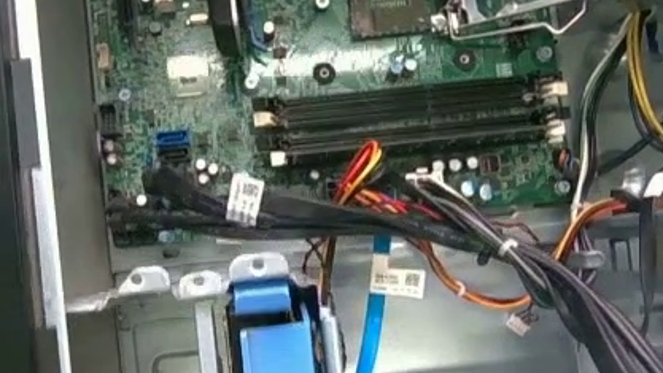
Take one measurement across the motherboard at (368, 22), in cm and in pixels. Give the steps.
Actual size ≈ 23.2 cm
Endpoints: (91, 22), (538, 22)
Apparent size = 538 - 91 = 447 px
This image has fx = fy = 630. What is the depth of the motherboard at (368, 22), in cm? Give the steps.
Distance = focal length * actual size / apparent size = 630 * 23.2 / 447 = 32.7 cm
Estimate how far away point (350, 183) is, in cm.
26.6
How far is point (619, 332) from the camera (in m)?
0.24
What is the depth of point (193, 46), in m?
0.33
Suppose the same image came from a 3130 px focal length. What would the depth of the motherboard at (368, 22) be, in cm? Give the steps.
Distance = focal length * actual size / apparent size = 3130 * 23.2 / 447 = 162.5 cm
